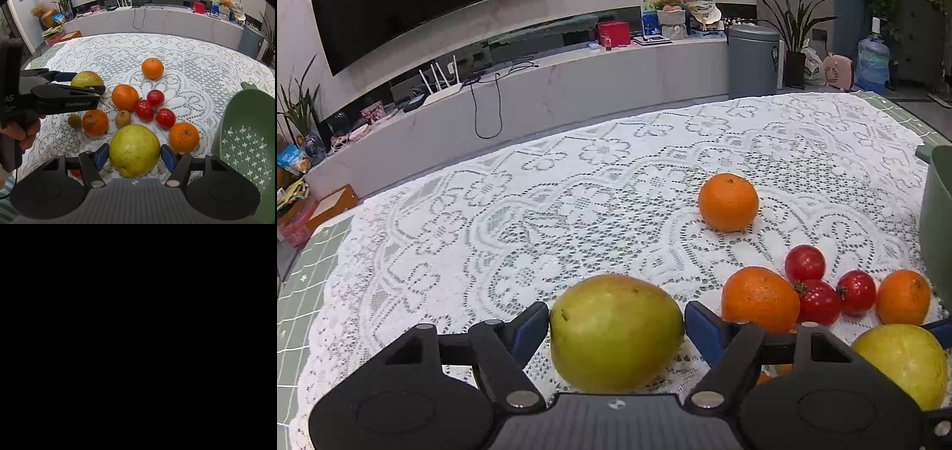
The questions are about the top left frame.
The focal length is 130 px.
The real width of the lone orange seen at (152,68) is roughly 4.6 cm.
